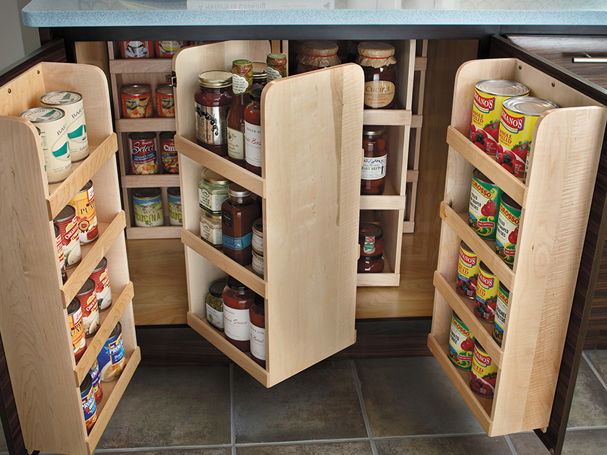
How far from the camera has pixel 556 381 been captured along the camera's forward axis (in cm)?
145

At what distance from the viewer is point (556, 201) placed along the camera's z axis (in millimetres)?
1252

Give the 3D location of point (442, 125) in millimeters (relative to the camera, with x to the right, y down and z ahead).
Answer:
(393, -289, 1904)

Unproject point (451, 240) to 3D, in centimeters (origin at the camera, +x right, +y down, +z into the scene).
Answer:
(37, 3, 168)

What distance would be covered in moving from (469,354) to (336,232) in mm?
454

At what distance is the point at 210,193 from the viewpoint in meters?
1.61

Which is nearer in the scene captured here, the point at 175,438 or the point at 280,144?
the point at 280,144

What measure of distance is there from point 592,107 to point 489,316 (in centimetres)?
56

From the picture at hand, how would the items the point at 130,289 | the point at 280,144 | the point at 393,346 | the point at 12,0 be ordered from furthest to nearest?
1. the point at 12,0
2. the point at 393,346
3. the point at 130,289
4. the point at 280,144

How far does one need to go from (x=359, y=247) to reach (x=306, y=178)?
0.42 metres

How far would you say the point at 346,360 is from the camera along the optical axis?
2017 mm

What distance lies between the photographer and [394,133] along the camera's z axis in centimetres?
182

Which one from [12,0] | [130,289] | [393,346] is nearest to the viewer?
[130,289]

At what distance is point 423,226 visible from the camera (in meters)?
2.03

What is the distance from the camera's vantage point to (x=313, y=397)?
6.14 ft

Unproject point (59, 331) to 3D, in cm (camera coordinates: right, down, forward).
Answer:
(-48, 20, 133)

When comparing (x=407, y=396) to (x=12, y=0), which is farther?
(x=12, y=0)

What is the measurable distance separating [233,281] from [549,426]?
0.82m

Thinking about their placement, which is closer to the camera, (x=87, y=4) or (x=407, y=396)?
(x=87, y=4)

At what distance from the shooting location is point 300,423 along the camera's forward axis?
1.78m

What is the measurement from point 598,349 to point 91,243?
153cm

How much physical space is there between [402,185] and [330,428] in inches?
26.0

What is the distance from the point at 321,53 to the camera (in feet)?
5.20
